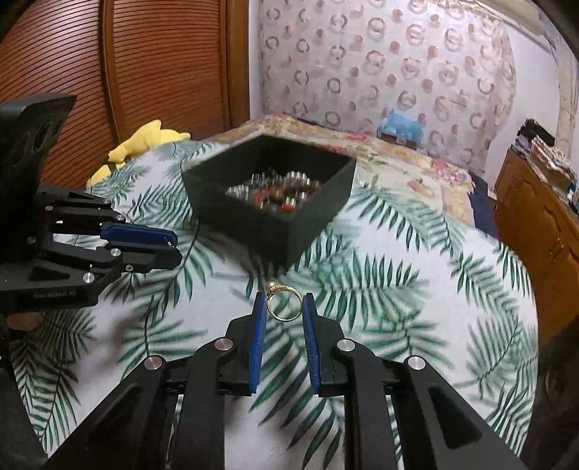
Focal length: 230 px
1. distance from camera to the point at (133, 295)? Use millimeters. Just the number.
167
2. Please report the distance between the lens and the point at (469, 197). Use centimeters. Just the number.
87.7
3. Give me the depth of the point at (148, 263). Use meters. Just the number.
0.127
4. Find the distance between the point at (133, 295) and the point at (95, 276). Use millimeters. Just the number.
91
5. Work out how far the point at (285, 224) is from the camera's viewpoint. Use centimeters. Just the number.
15.6
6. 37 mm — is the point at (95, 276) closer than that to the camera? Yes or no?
No
